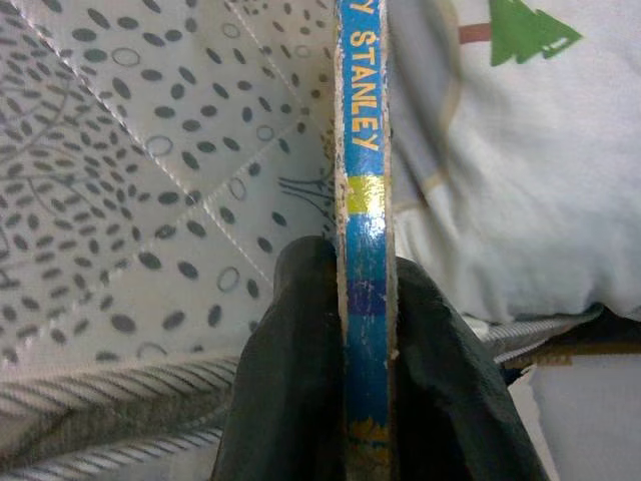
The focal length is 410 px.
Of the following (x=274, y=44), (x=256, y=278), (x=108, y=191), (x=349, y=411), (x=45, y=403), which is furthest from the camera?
(x=274, y=44)

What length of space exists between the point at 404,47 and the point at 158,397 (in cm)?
24.3

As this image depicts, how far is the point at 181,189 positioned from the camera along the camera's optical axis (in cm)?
14.4

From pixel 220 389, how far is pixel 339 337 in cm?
8.7

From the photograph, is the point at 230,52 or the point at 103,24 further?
the point at 230,52

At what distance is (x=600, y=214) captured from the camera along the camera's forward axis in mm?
186

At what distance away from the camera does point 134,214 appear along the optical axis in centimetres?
13.2

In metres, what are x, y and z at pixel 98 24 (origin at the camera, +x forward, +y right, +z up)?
(0.142, -0.079, 0.075)

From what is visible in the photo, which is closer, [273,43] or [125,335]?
[125,335]

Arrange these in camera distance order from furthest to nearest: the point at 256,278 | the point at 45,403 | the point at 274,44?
the point at 274,44
the point at 256,278
the point at 45,403

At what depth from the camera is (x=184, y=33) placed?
162 mm

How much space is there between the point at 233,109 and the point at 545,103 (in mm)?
142

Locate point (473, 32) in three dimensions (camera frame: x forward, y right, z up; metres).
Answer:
(0.213, 0.079, 0.109)

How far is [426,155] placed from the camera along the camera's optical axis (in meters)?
0.24

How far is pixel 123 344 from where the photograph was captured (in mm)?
120

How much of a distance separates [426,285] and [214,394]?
0.304ft

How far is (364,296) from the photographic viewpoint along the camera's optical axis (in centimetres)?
6.3

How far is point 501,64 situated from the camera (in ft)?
0.66

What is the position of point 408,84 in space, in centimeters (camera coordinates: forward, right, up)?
(25.6, 5.3, 9.8)

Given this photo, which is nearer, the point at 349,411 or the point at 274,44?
the point at 349,411

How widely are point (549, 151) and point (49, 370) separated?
0.21m

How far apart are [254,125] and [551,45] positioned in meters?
0.14

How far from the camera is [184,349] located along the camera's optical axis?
129mm
